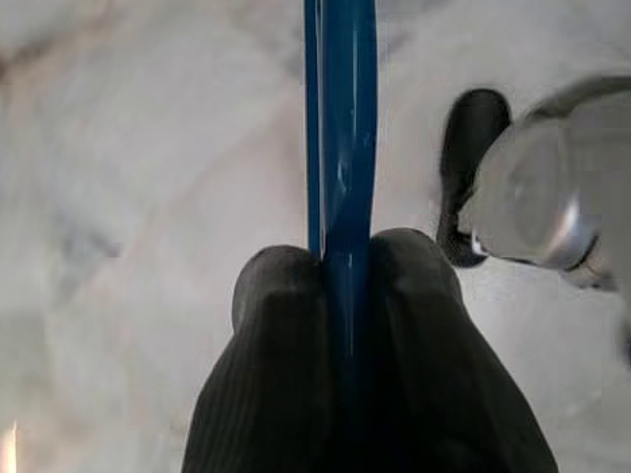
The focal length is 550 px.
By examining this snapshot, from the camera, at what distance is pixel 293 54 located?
598mm

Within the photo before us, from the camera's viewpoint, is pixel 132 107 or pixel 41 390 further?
pixel 41 390

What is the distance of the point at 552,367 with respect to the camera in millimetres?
639

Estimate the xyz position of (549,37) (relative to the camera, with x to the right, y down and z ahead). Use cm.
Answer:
(24.5, -20.9, 57.6)

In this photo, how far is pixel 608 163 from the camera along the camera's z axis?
220 millimetres

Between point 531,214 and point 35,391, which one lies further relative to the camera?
point 35,391

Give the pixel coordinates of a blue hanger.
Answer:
(339, 74)

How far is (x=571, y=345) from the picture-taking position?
2.072 ft

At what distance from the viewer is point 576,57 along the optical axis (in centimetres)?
57.9

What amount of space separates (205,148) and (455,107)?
28.1 centimetres

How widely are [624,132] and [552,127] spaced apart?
0.209ft

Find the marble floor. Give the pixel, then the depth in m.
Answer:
(69, 113), 0.632 m

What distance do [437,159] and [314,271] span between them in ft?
1.80

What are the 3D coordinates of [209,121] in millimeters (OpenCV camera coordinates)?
(-120, -130, 621)

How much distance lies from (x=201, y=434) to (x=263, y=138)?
1.889 feet

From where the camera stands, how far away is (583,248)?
271mm

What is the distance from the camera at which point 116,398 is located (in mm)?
711

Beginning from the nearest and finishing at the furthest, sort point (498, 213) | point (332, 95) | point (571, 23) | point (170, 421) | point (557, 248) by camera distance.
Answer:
point (332, 95) → point (557, 248) → point (498, 213) → point (571, 23) → point (170, 421)

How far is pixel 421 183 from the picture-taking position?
613 mm
